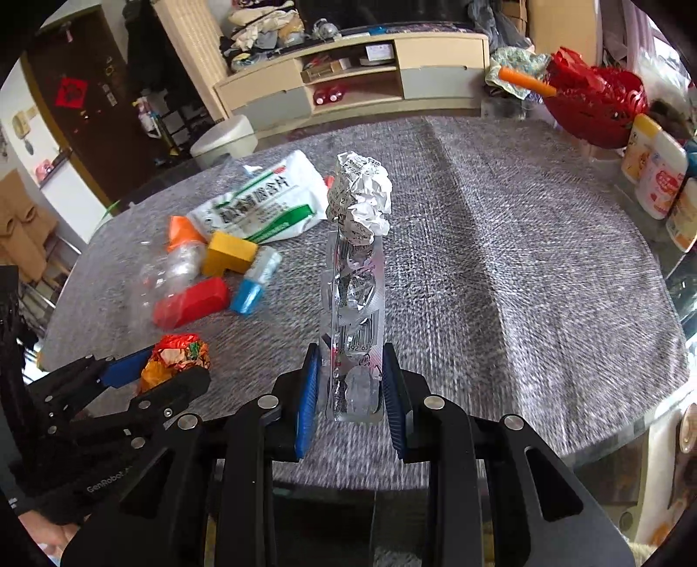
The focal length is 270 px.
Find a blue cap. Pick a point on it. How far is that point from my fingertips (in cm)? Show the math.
Where the fingertips would meet: pixel (350, 361), depth ≈ 12.9 cm
Blue cap: pixel (250, 292), depth ≈ 19.0 cm
Forward = object depth - fingertip depth = 19.0 - 12.9 = 6.1 cm
Right of the fingertips ≈ -7.3 cm
Down from the fingertips ≈ -3.3 cm
Distance = √(forward² + right² + down²) = √(6.1² + (-7.3)² + (-3.3)²) = 10.1 cm
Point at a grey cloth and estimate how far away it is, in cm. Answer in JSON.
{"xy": [528, 302], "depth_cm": 14.9}
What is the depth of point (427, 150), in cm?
26.5
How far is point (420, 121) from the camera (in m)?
0.305
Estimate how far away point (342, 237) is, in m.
0.124
